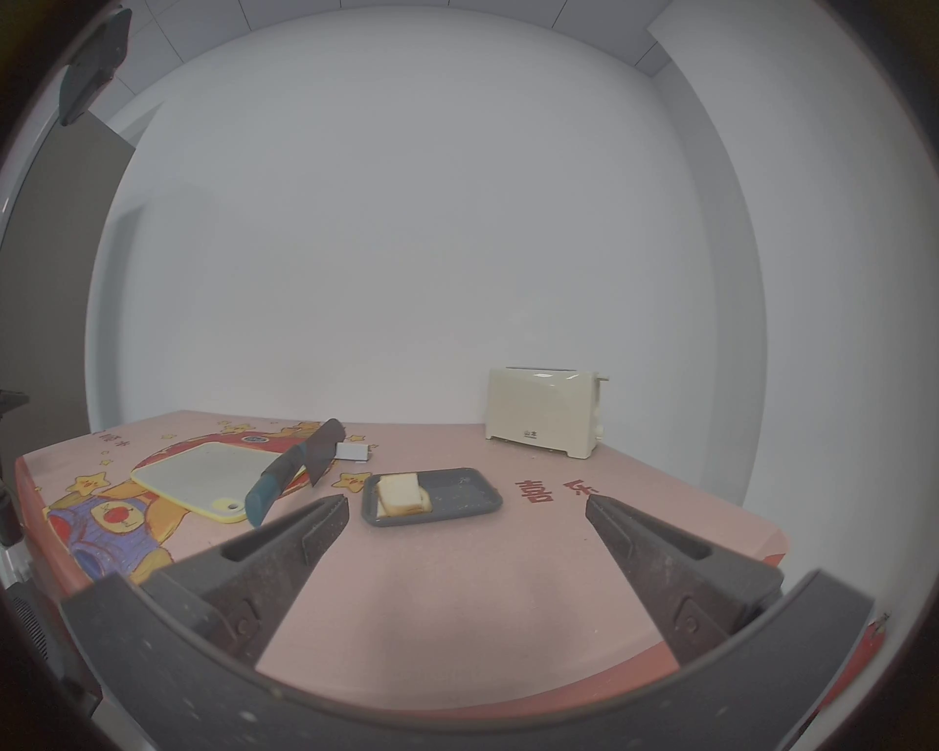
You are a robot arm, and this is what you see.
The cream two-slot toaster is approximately 15 centimetres in width.
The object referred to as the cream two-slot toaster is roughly 23 centimetres long.
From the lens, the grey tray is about 31 centimetres away.
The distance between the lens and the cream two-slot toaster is 48 centimetres.
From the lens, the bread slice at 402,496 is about 26 centimetres away.
